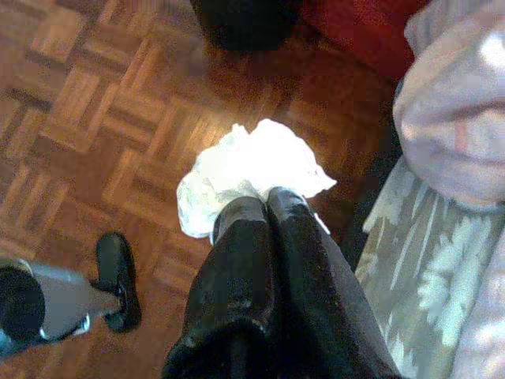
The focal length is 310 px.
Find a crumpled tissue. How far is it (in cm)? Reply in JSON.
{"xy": [244, 169], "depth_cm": 10.5}
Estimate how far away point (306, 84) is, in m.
0.68
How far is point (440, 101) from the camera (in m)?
0.25
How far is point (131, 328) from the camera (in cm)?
65.3
